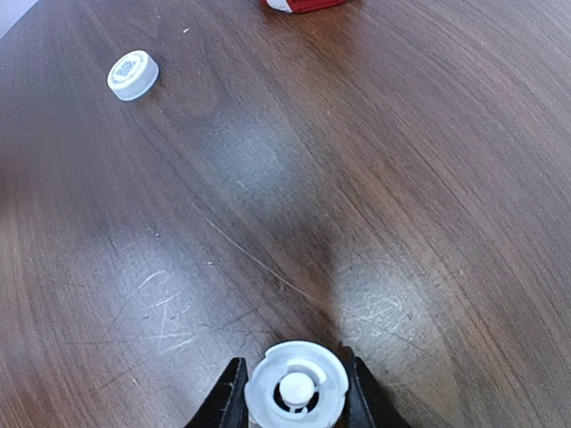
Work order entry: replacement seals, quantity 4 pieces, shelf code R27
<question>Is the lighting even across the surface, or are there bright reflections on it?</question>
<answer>The lighting is uneven, with bright, hazy reflections on the surface.</answer>
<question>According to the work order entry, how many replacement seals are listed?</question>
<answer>The entry lists 4 pieces.</answer>
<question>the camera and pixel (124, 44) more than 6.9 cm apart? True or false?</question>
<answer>True</answer>
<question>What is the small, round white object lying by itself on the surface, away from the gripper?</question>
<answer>It looks like a bottle cap.</answer>
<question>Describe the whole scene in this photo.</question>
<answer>A dark brown, wood-grained surface with several pale scratches fills most of the view. A small white cap lies on it toward the upper left, and part of a red and white object shows at the top edge. At the bottom, black gripper fingers are around a round white item with a white center.</answer>
